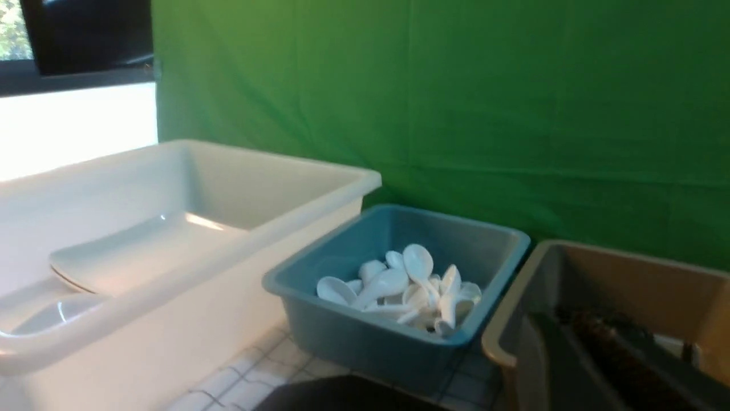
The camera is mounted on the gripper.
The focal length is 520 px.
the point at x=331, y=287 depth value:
62.2 cm.
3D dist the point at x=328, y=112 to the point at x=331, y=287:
28.7 cm.
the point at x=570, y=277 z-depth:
65.2 cm.
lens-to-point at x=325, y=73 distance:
75.9 cm.
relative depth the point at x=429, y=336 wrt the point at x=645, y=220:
-15.6 cm.
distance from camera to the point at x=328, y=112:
77.7 cm.
